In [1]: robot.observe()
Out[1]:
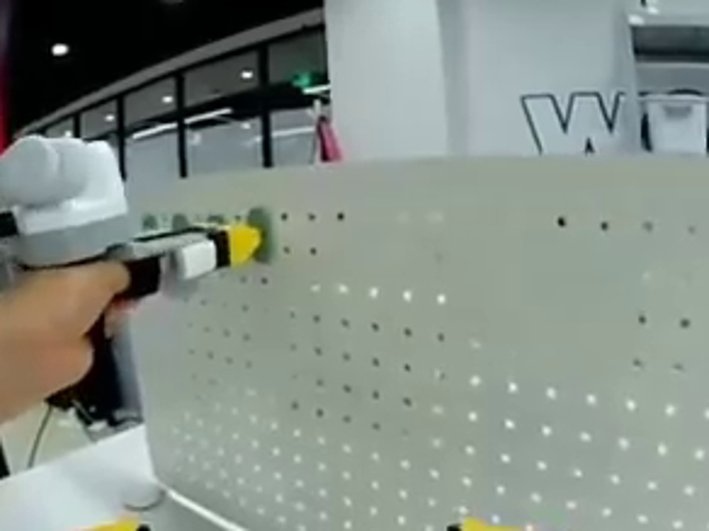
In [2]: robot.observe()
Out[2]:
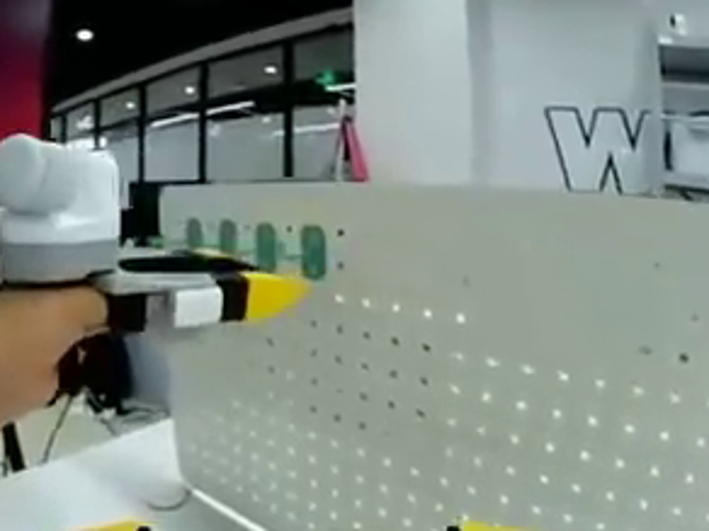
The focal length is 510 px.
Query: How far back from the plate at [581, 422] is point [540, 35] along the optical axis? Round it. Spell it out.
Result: Two hundred twenty-two centimetres
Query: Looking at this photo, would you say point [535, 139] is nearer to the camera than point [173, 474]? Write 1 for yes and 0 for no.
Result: 0
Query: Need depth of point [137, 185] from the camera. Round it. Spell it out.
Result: Two hundred eighty-nine centimetres
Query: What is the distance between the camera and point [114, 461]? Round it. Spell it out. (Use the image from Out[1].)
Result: Sixty-two centimetres
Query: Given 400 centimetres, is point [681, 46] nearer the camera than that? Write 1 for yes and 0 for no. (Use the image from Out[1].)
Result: 1
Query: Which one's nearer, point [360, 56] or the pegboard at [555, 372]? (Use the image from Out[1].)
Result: The pegboard at [555, 372]
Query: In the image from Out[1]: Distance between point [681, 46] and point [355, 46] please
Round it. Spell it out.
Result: One hundred seventy-six centimetres
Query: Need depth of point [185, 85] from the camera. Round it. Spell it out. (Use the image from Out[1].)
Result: Four hundred fifty-five centimetres
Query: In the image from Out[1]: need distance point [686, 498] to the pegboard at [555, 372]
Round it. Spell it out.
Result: Twelve centimetres
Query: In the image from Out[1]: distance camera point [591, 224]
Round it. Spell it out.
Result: Twenty-seven centimetres
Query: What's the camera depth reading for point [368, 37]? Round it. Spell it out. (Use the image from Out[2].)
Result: Two hundred eighty centimetres
